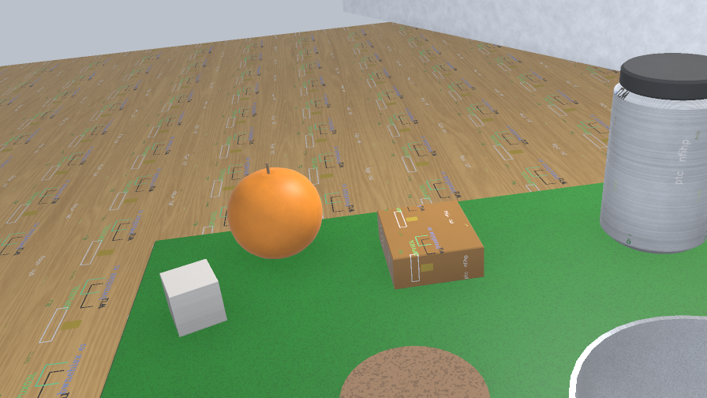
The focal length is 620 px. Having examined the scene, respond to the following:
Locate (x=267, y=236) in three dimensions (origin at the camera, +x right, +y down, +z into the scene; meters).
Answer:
(-0.072, 0.031, 0.513)

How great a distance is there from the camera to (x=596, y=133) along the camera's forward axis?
2.517 m

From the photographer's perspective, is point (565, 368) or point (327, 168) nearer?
point (565, 368)

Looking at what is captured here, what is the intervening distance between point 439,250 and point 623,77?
0.641ft

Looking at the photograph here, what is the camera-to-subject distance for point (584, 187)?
2.040 ft

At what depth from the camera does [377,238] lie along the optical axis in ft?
1.869

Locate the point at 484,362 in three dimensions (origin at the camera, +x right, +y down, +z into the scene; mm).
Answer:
(88, 110, 416)

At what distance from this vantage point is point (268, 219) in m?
0.508

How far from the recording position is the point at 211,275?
0.471m

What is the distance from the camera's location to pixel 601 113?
2712mm

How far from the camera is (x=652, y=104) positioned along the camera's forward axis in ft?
1.494

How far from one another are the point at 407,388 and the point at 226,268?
220mm

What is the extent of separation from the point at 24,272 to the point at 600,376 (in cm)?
199.4

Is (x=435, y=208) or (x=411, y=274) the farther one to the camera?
(x=435, y=208)

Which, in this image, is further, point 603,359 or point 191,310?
point 191,310

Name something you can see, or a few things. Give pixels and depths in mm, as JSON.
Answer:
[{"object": "box", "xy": [429, 245], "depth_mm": 497}, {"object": "block", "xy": [193, 297], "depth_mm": 460}, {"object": "jar", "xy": [658, 155], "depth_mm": 467}]

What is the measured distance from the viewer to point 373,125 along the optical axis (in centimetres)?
283.5

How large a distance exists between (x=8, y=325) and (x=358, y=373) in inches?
64.11
